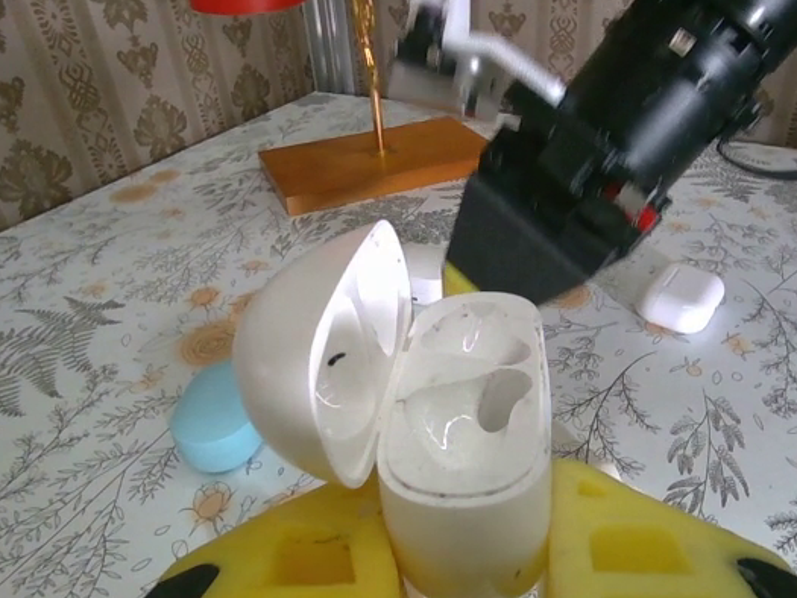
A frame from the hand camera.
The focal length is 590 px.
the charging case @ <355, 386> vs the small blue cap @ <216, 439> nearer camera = the charging case
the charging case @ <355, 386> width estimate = 4 centimetres
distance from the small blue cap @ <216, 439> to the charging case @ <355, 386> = 22 centimetres
